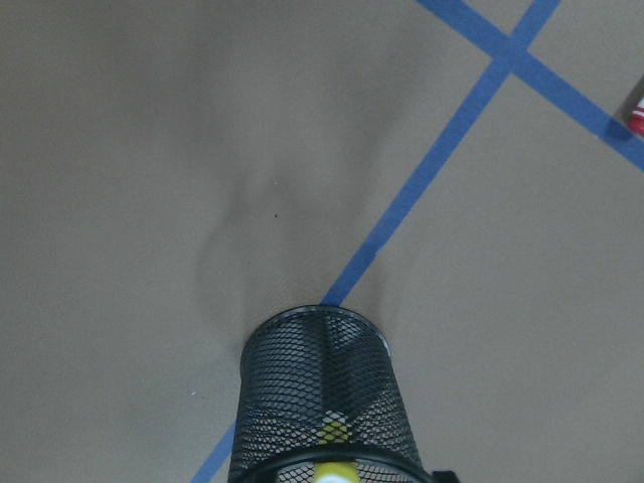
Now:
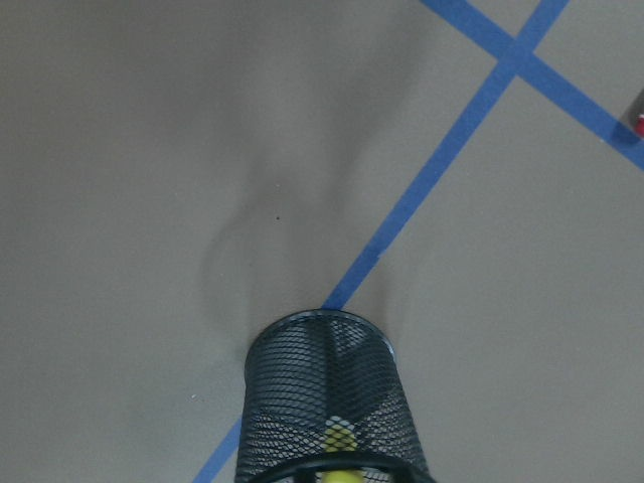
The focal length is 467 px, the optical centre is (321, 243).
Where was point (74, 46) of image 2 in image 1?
[72, 46]
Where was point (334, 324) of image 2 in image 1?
[328, 319]
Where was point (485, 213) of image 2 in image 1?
[481, 210]
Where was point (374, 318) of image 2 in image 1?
[372, 314]
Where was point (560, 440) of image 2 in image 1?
[557, 434]
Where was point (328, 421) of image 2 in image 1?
[327, 418]
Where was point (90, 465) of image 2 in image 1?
[89, 463]
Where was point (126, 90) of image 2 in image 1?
[124, 89]
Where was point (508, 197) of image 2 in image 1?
[503, 194]
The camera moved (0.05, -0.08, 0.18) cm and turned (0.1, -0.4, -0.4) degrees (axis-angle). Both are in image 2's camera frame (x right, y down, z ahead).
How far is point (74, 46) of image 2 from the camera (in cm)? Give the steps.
In image 1: (72, 46)
Lens distortion: small
Corrected for the turn = (72, 46) rotated by (-0.1, 0.4, 0.4) degrees = (78, 46)
Disparity in x = 78 - 74 = 4 px, too small to triangulate
Estimated depth ≈ 18.2 cm
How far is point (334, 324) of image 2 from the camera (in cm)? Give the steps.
In image 1: (328, 319)
Lens distortion: small
Corrected for the turn = (328, 319) rotated by (-0.1, 0.4, 0.4) degrees = (331, 320)
Disparity in y = 320 - 324 = -4 px, too small to triangulate
Estimated depth ≈ 22.9 cm
